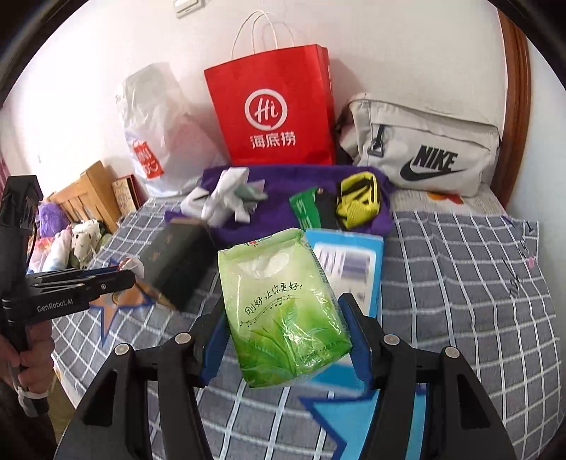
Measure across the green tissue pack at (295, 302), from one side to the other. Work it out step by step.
Actual size ≈ 5.1 cm
Edge pixels: (229, 324), (332, 291)
Apparent size = √((332 − 229)² + (324 − 291)²) = 108 px
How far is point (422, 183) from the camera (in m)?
0.35
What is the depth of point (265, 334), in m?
0.09
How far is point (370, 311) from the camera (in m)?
0.16
